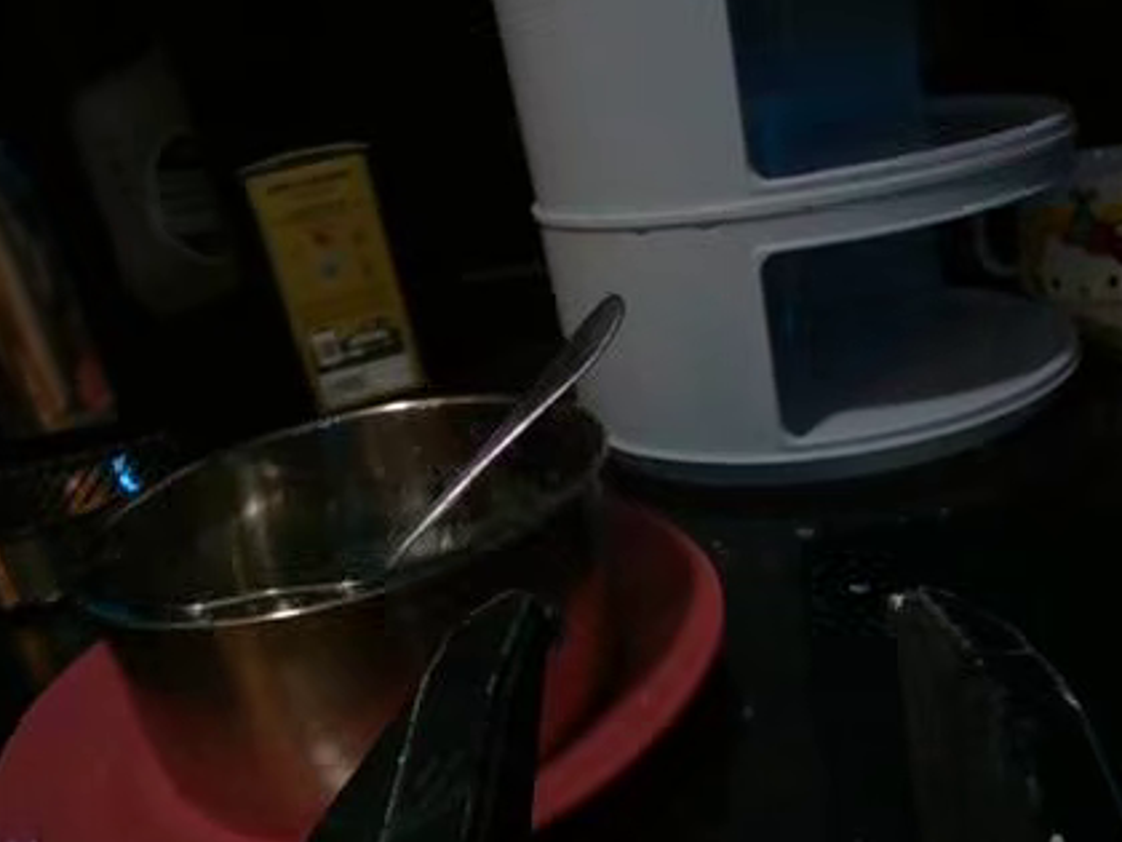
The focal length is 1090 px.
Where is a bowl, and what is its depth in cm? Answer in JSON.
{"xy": [247, 608], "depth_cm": 24.2}
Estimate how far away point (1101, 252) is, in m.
0.503
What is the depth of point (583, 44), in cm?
40.4
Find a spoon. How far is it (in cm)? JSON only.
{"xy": [578, 354], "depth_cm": 35.2}
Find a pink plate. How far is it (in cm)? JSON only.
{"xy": [92, 829], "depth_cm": 28.3}
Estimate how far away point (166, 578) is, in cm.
31.6
